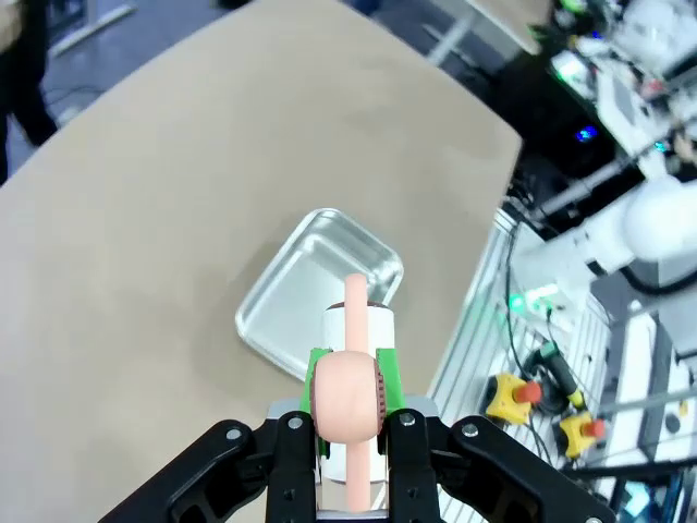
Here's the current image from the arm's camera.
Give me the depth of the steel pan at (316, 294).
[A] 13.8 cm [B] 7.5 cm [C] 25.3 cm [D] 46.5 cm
D
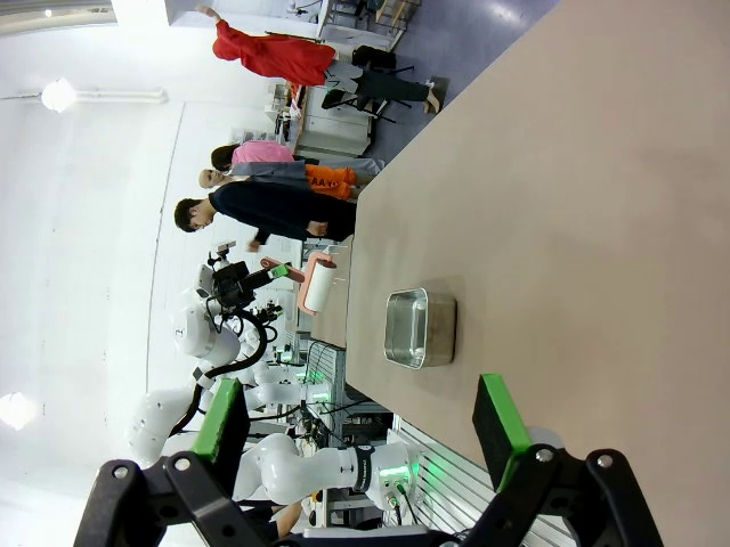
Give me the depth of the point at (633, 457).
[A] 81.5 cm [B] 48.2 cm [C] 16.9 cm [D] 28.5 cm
D
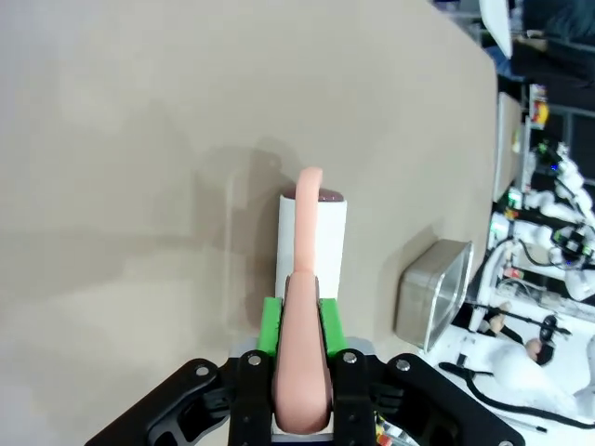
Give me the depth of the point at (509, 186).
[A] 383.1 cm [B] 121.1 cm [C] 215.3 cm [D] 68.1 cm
C
